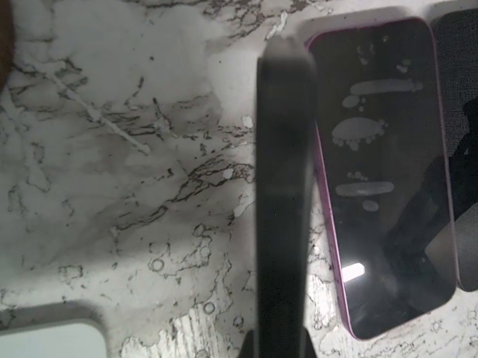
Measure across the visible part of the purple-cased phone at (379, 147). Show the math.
Real span: about 14.5 cm
Edges: (367, 26), (397, 325)
Span in the image = sqrt((397 - 367)^2 + (325 - 26)^2) = 301 px
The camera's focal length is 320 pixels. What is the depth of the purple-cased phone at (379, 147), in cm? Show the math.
Distance = focal length * real span / span in the image = 320 * 14.5 / 301 = 15.4 cm
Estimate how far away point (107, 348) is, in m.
0.135
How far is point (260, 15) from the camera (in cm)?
14.4
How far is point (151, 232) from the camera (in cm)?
13.7
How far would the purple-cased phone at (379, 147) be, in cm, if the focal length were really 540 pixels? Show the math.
Distance = focal length * real span / span in the image = 540 * 14.5 / 301 = 26.0 cm
